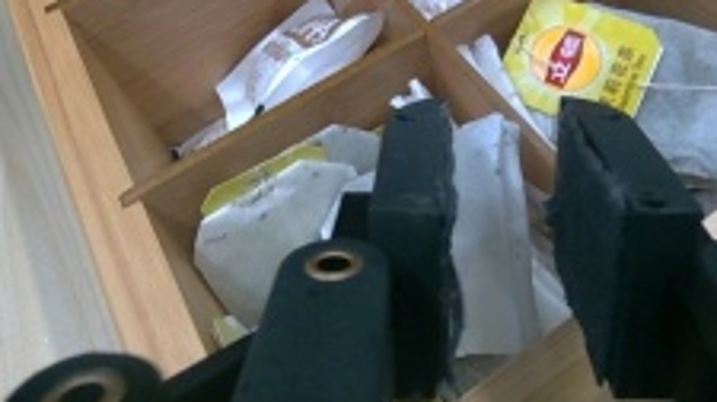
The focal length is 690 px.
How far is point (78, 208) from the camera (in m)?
0.14
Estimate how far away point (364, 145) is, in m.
0.15
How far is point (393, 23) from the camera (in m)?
0.16
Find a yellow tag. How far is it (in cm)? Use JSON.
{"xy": [581, 52], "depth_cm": 15.7}
